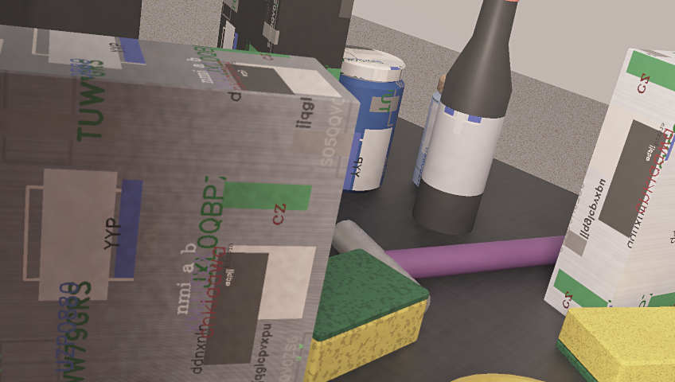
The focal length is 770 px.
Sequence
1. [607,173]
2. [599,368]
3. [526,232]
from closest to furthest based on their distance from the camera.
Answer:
[599,368], [607,173], [526,232]

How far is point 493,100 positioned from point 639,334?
9.16 inches

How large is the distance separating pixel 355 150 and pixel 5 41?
461mm

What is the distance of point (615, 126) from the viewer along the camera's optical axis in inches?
22.12

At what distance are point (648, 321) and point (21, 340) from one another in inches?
16.95

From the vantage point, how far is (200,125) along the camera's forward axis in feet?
0.978

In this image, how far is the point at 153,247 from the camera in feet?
1.031

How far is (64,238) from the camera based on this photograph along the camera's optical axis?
0.301 m

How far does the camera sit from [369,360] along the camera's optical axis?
1.648ft

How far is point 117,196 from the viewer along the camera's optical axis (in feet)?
0.984

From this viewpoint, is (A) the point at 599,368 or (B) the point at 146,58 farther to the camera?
(A) the point at 599,368

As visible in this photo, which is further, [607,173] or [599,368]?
[607,173]

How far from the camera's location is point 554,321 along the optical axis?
23.67 inches

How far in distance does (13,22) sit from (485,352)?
225.9cm

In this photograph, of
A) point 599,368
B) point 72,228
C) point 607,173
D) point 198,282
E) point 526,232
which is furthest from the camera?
point 526,232

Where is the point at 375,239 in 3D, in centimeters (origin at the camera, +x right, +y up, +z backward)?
(3.3, -4.3, -67.5)

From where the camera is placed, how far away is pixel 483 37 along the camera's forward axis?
0.661 metres

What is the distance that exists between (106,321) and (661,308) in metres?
0.429

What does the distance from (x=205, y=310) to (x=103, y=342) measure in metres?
0.044

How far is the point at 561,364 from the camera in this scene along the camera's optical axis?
1.796 feet

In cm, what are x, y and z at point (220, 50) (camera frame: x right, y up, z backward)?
(-5.3, 6.3, -34.8)

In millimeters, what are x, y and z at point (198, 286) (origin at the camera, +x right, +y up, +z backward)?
(-59, -41, -329)
